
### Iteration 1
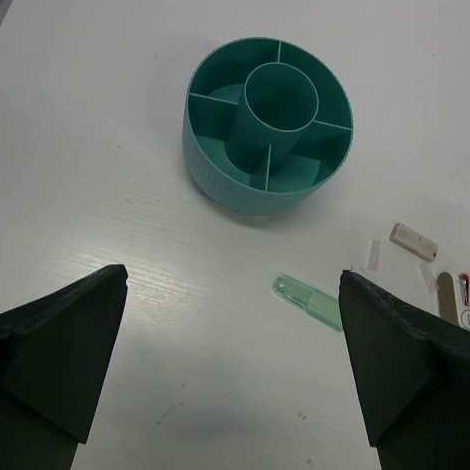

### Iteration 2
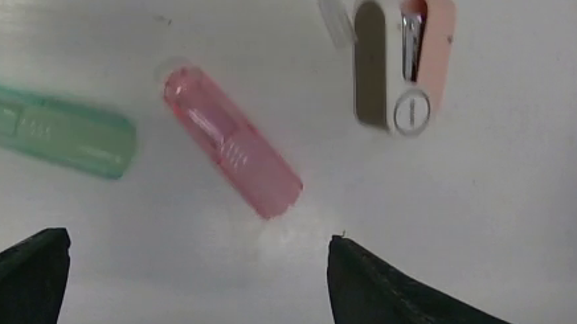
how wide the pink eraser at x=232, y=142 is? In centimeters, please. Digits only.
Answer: 2.5
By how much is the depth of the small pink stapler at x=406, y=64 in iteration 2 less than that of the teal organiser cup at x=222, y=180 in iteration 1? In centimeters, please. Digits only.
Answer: 8.7
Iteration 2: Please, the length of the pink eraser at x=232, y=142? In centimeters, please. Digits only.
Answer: 8.6
